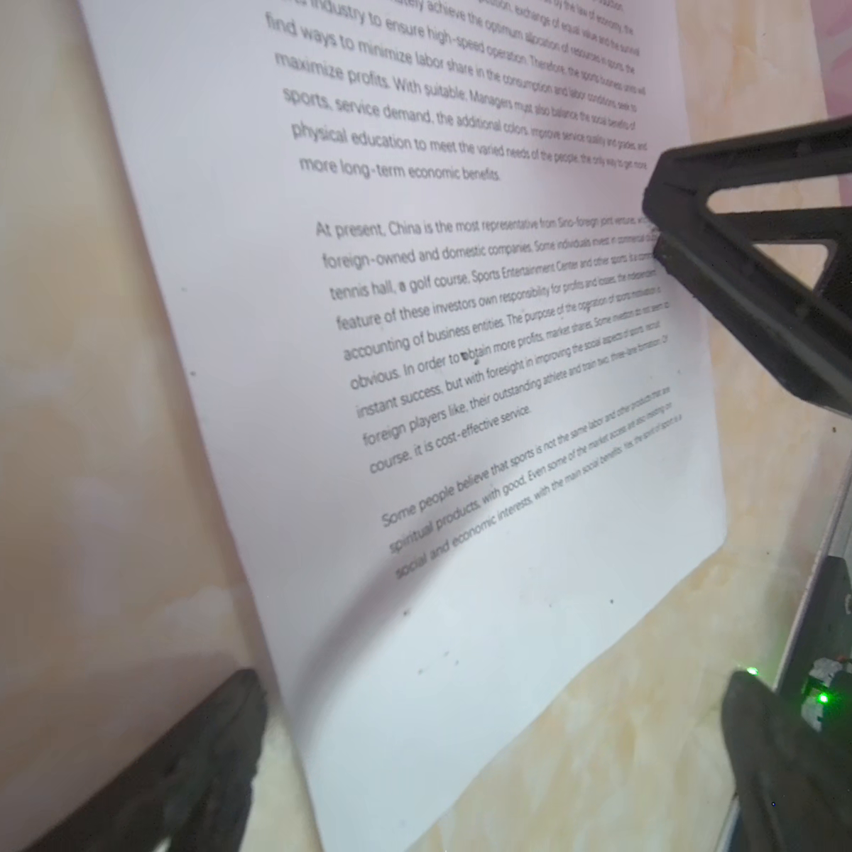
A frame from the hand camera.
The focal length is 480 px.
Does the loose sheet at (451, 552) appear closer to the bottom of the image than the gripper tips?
No.
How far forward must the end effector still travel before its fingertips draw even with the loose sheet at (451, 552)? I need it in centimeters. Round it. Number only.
4
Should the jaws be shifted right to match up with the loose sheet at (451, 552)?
No.
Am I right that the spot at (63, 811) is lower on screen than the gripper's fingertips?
Yes.
